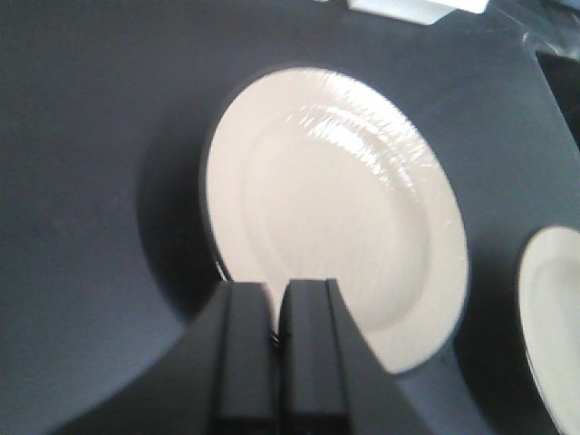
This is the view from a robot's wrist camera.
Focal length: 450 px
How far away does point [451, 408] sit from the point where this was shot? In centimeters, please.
35.4 cm
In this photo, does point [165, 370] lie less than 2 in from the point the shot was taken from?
Nope
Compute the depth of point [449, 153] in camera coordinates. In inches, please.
19.0 in
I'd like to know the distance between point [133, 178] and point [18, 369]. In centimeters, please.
12.6 cm
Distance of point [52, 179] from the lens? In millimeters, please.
271 mm
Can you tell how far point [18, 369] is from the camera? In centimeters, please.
22.9 cm
